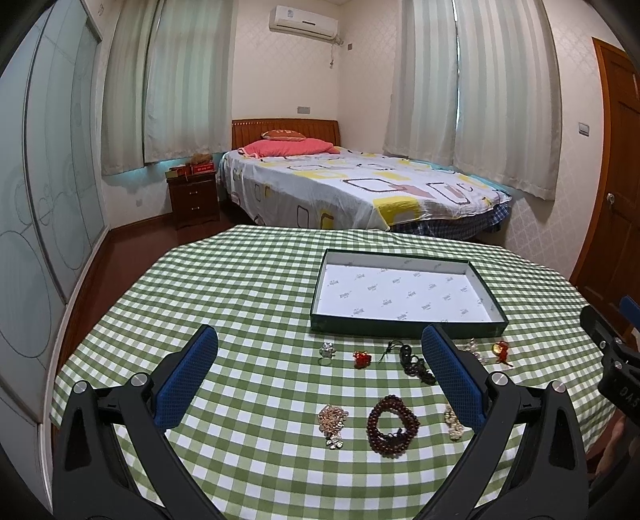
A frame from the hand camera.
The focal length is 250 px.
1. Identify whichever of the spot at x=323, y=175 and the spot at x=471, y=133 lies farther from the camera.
the spot at x=471, y=133
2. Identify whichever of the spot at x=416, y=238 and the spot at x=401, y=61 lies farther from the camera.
the spot at x=401, y=61
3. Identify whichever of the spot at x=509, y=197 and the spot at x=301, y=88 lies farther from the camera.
the spot at x=301, y=88
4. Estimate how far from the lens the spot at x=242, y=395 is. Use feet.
0.8 ft
